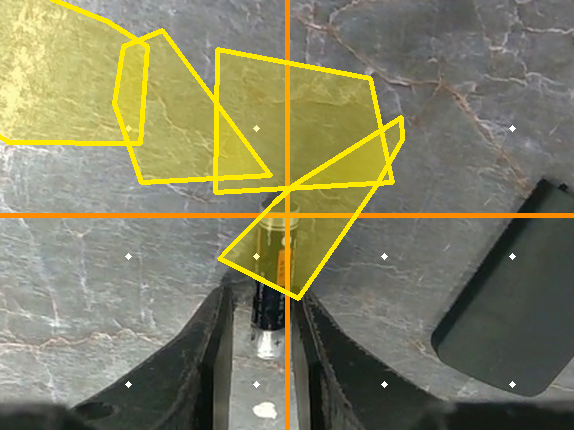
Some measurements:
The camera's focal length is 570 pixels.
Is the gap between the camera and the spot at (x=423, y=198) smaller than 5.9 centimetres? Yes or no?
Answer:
no
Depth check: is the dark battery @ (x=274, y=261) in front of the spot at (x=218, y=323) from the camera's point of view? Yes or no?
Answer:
no
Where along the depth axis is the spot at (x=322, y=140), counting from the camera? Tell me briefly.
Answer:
Around 13.6 centimetres.
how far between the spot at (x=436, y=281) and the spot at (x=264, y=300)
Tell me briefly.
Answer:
Estimated: 4.7 centimetres.
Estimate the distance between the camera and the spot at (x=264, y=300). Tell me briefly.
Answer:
Looks like 14.6 centimetres.
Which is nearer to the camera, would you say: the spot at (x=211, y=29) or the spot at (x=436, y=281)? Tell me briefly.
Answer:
The spot at (x=211, y=29).
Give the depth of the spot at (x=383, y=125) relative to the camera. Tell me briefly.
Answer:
13.5 centimetres or so.
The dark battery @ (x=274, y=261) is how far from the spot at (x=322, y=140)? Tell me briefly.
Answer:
Approximately 3.2 centimetres.
